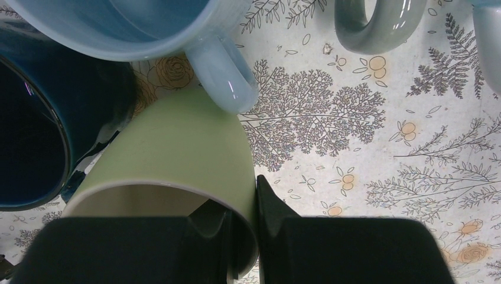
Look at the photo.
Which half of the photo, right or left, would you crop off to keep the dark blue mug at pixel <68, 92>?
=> right
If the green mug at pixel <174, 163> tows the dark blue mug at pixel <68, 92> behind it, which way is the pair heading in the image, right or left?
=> right
